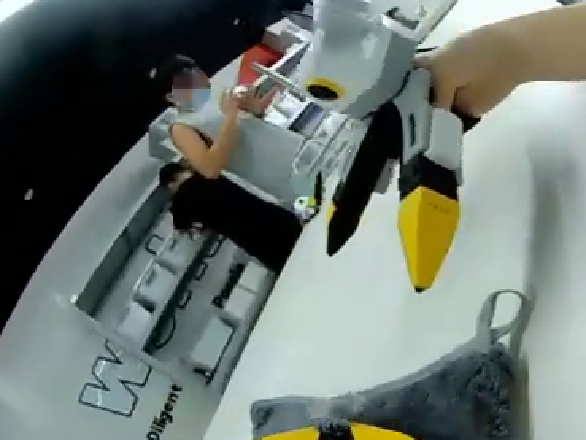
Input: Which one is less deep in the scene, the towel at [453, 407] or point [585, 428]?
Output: Point [585, 428] sits closer.
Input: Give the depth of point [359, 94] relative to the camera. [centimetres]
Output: 21.3 centimetres.
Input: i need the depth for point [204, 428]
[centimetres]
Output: It's 224.1 centimetres away.
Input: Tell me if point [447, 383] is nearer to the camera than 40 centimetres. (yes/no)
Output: yes
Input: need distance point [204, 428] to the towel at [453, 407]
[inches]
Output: That's roughly 107.1 inches.
